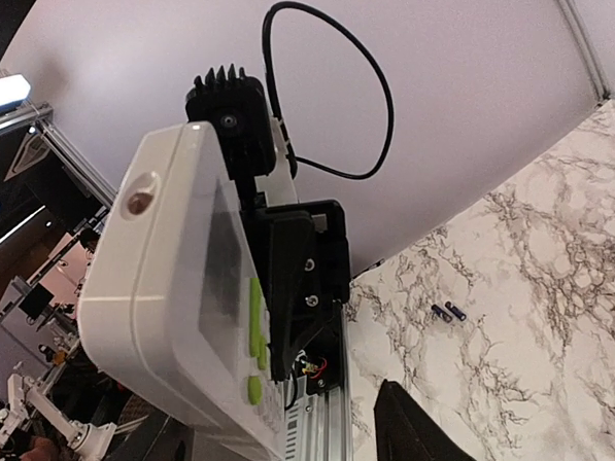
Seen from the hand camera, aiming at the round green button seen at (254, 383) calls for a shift up.
